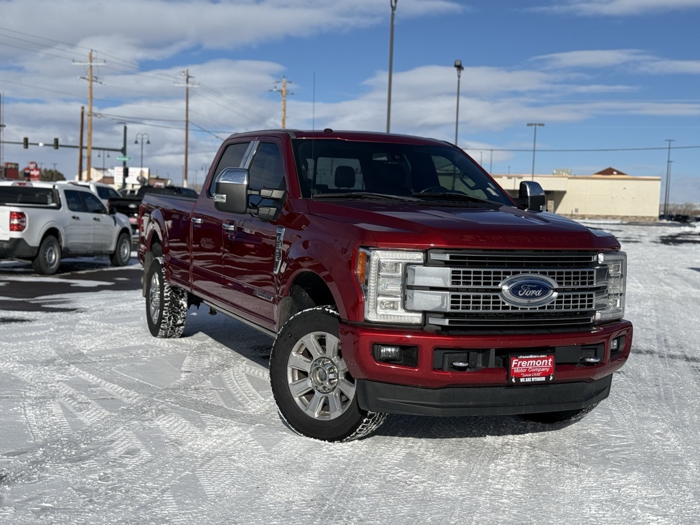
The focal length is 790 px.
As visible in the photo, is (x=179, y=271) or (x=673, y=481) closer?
(x=673, y=481)

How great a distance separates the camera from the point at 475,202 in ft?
19.2

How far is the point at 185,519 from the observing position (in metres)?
3.74

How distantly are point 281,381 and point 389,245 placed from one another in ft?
4.15

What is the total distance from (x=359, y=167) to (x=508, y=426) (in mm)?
2202

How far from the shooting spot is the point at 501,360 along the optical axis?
454 cm

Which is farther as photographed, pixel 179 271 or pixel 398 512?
pixel 179 271

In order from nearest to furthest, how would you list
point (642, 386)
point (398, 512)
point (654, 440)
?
point (398, 512) → point (654, 440) → point (642, 386)

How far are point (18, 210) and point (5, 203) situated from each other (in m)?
0.84

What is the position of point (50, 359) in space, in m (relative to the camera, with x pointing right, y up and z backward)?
(-2.77, -0.90, -7.35)

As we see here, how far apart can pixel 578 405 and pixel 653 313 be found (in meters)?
7.19

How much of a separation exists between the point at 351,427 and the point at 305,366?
0.49 meters

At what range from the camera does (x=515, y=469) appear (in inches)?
181

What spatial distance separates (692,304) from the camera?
12555mm

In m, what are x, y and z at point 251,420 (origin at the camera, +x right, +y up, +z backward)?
(-0.68, -1.09, -5.52)

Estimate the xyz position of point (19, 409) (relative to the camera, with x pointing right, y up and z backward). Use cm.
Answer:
(-232, -103, -557)

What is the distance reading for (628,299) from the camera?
1277cm

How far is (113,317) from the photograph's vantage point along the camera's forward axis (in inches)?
395

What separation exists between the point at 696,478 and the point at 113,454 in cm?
335

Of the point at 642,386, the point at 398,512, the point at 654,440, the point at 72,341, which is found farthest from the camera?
the point at 72,341

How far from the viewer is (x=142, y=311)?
35.0 feet

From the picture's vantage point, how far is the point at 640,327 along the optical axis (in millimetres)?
10070
